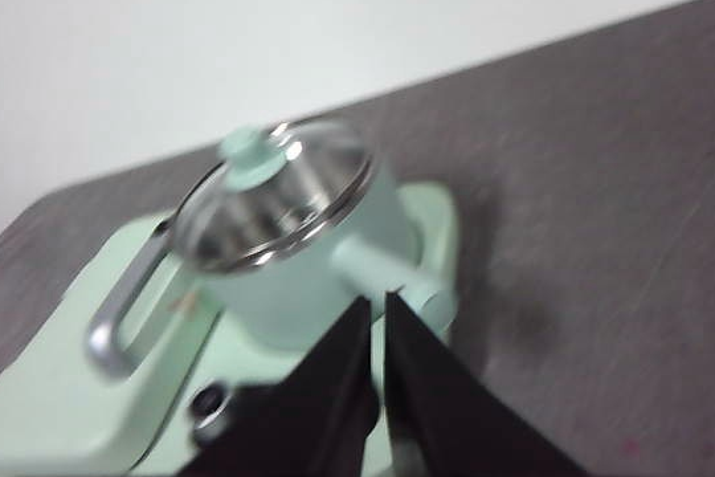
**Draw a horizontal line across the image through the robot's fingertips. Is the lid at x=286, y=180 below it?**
No.

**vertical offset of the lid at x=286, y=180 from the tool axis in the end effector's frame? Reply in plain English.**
For the arm to point straight at the lid at x=286, y=180, its up/down shift in the gripper's own frame is 8.1 centimetres down.

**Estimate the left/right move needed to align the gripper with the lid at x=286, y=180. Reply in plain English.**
The side-to-side move that centers the gripper on the lid at x=286, y=180 is 6.1 centimetres left.

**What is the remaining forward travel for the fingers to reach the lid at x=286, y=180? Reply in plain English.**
Along the tool axis, the lid at x=286, y=180 sits beyond the tool tip by 27.4 centimetres.

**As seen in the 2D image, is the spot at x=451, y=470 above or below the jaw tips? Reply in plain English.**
The spot at x=451, y=470 appears below the jaw tips in the 2D image.

